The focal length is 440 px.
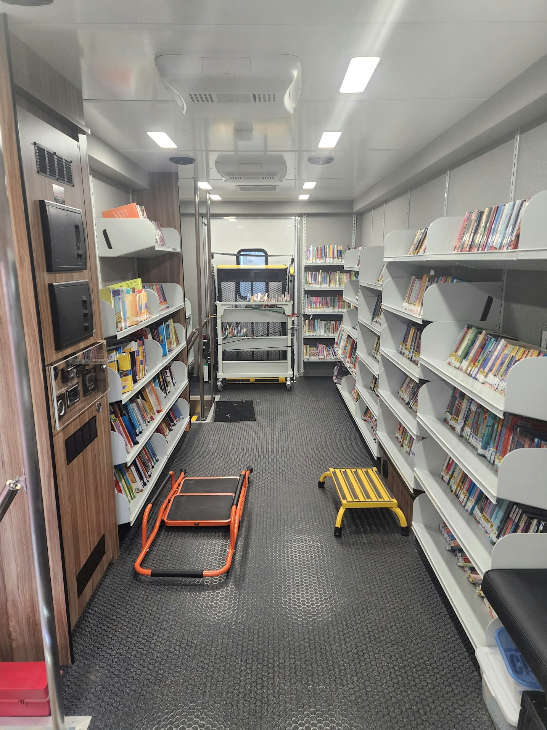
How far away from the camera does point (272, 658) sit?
6.50ft

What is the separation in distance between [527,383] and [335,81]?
5.41 ft

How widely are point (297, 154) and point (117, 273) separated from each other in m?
1.81

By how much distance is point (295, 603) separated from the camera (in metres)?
2.31

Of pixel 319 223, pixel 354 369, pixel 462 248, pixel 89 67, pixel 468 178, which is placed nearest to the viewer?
pixel 89 67

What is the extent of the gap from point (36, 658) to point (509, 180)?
3.27m

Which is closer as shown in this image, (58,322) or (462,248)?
(58,322)

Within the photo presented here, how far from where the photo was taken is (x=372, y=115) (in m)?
2.62

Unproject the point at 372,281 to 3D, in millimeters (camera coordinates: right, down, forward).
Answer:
(936, -785, 4175)

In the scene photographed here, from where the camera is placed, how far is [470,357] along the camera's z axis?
2.24 m

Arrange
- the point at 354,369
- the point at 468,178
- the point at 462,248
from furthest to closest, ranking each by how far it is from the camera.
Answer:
the point at 354,369 > the point at 468,178 > the point at 462,248

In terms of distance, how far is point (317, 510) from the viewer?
10.5 ft

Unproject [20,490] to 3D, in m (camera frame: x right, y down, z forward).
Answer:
(-1.00, 0.49, 1.75)

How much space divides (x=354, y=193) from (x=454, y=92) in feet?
12.0

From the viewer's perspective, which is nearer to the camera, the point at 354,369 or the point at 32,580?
the point at 32,580

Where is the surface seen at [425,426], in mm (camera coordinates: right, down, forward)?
(858, 348, 2501)

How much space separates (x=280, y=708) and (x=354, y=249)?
15.9ft

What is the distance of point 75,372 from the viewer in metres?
2.04

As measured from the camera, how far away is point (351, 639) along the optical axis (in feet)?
6.85

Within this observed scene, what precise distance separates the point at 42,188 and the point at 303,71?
4.13ft

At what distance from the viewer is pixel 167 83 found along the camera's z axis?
6.59ft

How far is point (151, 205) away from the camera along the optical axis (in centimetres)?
420

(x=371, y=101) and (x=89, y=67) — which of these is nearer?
(x=89, y=67)
